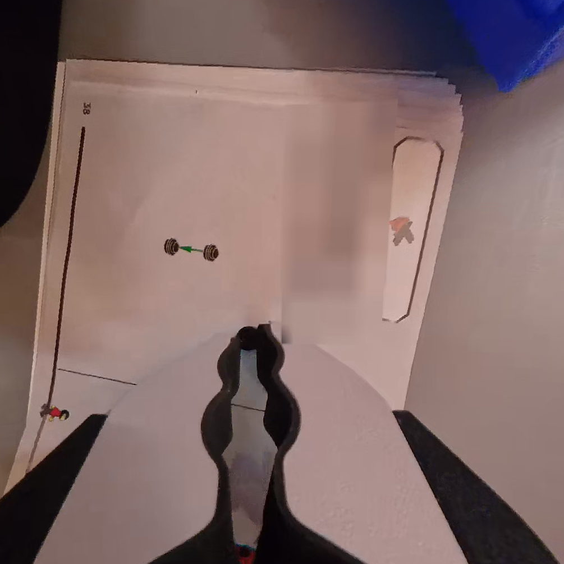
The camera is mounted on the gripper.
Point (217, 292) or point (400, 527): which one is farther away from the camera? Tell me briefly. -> point (217, 292)
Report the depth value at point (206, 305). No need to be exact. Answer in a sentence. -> Its depth is about 0.15 m.
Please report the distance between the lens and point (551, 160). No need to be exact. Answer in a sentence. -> It's 0.15 m away.
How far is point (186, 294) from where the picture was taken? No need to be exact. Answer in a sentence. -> It's 0.15 m away.
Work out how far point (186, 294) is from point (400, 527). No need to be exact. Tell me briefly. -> About 0.11 m, straight-line.
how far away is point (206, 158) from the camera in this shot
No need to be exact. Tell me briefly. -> Close to 0.16 m.
